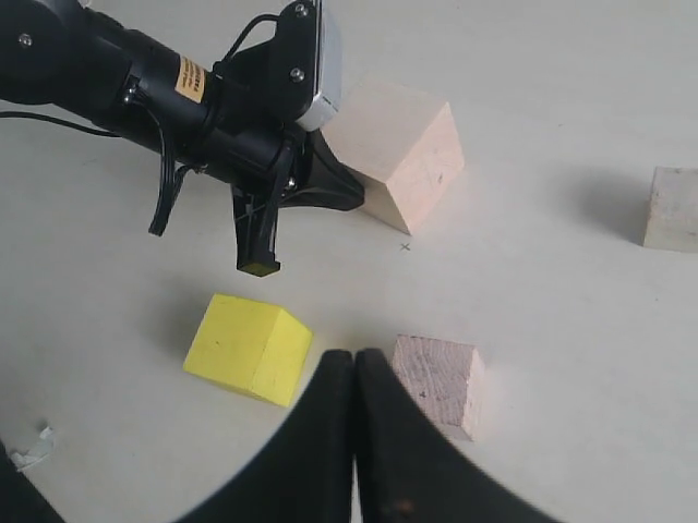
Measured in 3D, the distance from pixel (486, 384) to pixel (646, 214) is 165 mm.
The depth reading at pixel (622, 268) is 371 mm.
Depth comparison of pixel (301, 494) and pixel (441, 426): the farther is pixel (441, 426).
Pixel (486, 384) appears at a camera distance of 365 mm.
